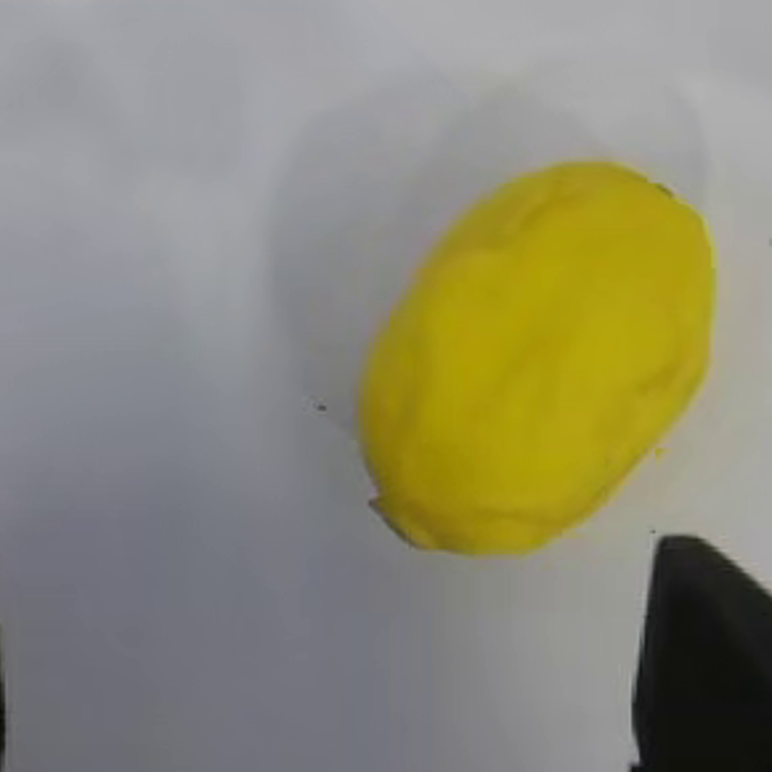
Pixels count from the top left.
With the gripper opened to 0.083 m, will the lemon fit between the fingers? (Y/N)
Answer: Y
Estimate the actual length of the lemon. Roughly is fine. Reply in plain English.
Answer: 0.07 m.
